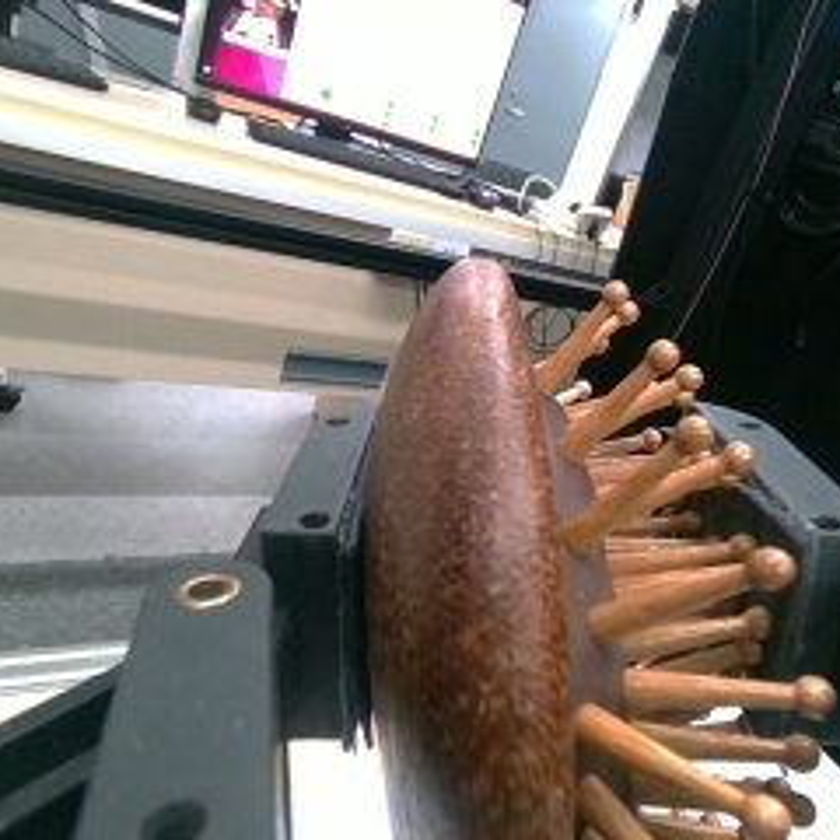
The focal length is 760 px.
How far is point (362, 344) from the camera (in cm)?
147.8
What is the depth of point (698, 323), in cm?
132.1
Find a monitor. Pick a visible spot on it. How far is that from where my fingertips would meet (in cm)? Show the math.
Where the fingertips would meet: pixel (525, 470), depth: about 11.4 cm
Monitor: pixel (383, 68), depth: about 153.3 cm
Ahead = object depth - fingertip depth = 153.3 - 11.4 = 141.9 cm
Right of the fingertips: about -16.6 cm
Down from the fingertips: about -72.1 cm
Total distance = sqrt(ahead^2 + right^2 + down^2) = sqrt(141.9^2 + (-16.6)^2 + (-72.1)^2) = 160.0 cm
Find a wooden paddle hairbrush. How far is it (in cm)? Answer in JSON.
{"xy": [523, 533], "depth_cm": 7.0}
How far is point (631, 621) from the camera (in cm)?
8.1
